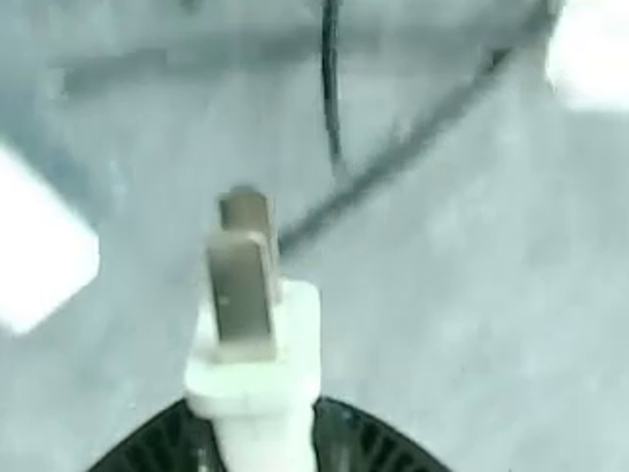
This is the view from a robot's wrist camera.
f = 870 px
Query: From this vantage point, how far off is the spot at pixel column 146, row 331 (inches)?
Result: 9.8 in
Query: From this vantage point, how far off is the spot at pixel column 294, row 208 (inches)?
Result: 9.7 in
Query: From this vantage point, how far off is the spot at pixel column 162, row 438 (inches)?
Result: 4.4 in
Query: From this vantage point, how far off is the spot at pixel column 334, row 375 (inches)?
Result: 10.2 in
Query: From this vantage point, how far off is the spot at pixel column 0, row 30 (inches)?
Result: 8.9 in
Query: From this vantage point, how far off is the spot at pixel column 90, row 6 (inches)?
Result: 9.0 in
